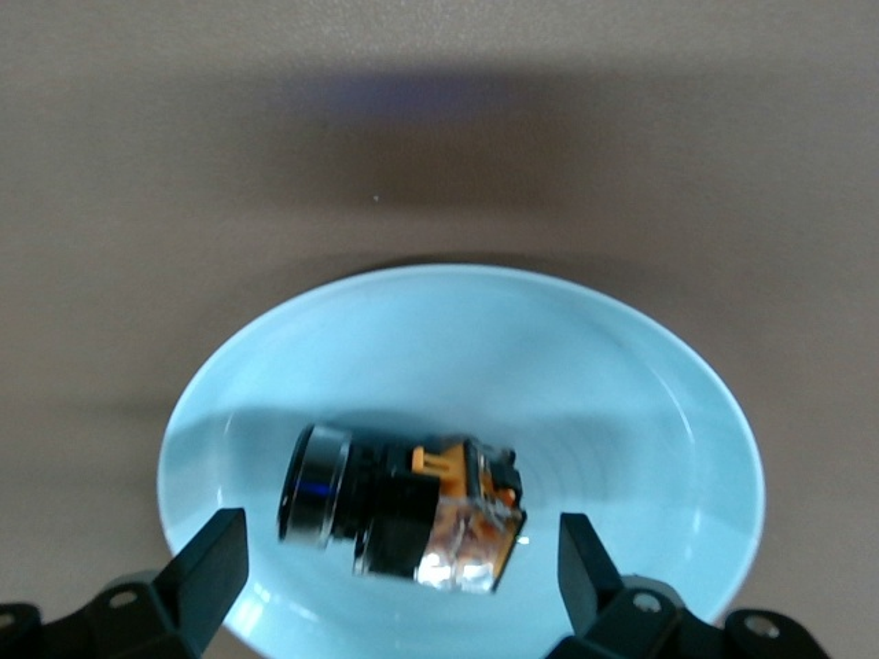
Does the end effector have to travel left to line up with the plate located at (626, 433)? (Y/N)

N

